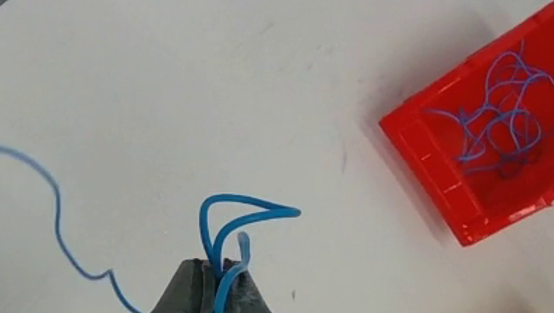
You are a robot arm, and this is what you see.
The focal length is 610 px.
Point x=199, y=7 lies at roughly 49 centimeters from the camera.
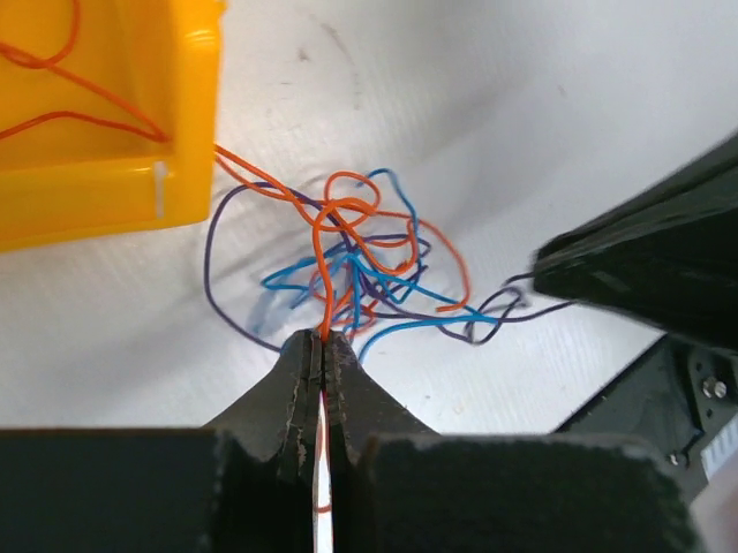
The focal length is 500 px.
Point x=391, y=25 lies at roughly 21 centimeters from the camera.
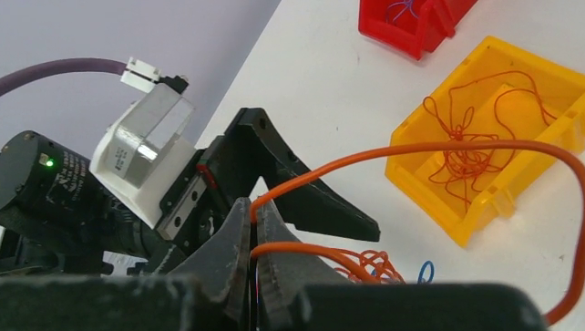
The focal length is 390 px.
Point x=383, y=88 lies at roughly 57 centimeters from the camera.
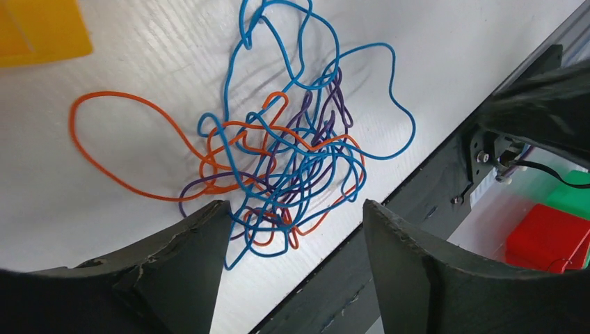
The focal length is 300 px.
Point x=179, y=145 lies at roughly 15 centimeters from the camera.
